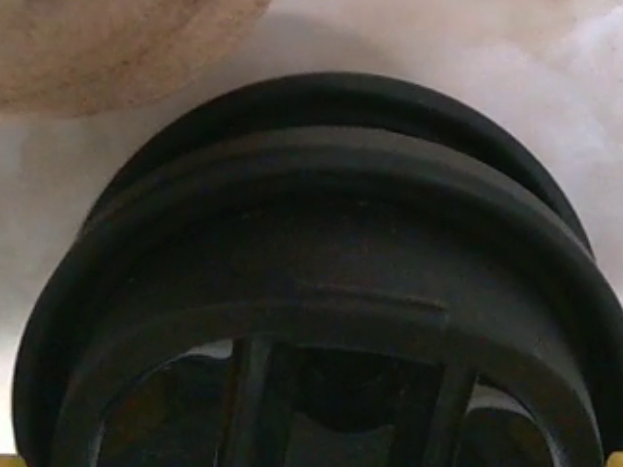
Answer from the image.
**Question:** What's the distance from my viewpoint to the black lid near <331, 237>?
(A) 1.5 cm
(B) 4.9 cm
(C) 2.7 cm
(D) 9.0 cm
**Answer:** (D)

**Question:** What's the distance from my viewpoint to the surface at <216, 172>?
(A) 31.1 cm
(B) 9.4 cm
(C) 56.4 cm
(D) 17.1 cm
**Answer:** (B)

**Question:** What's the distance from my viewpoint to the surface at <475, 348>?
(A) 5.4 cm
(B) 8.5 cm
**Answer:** (B)

